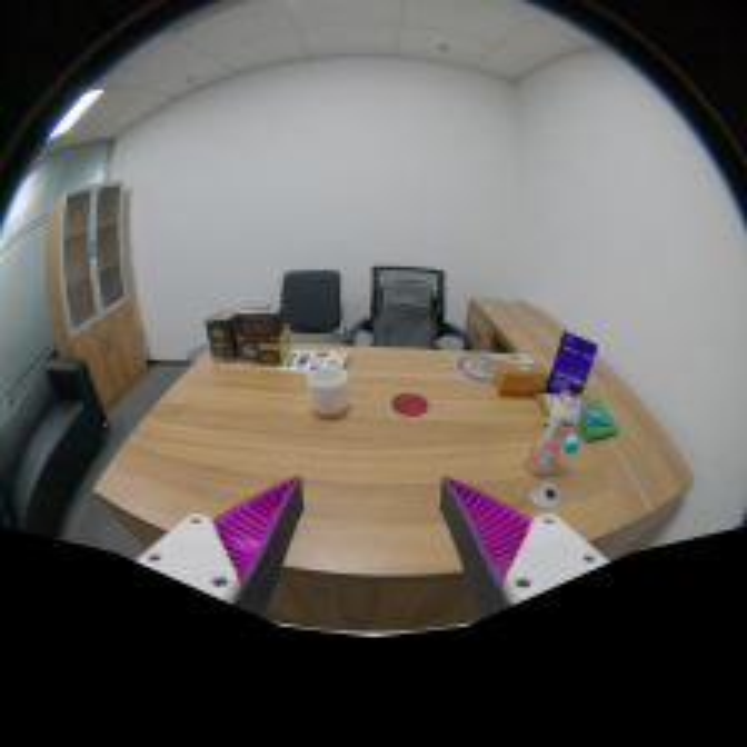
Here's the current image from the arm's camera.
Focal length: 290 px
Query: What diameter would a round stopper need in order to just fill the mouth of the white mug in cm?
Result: 8.5
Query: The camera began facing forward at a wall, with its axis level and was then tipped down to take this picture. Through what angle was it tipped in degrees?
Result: 30
